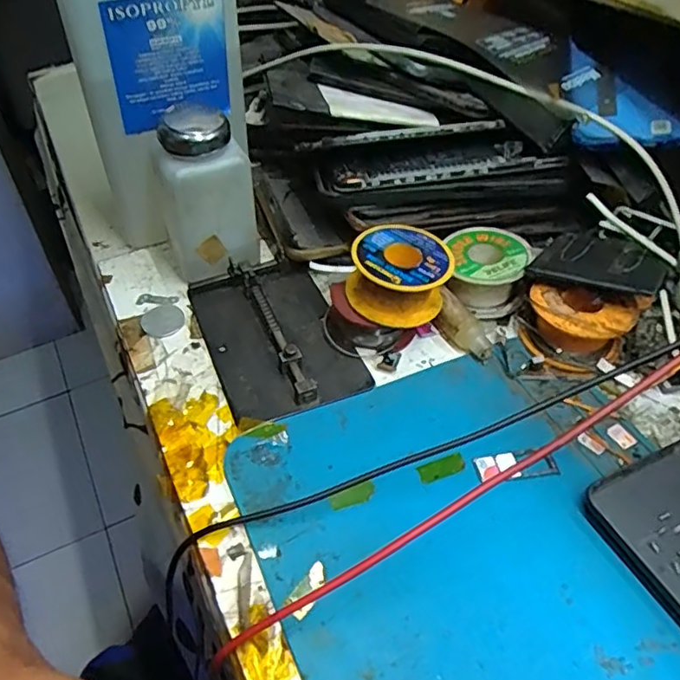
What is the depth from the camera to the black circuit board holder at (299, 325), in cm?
34.9
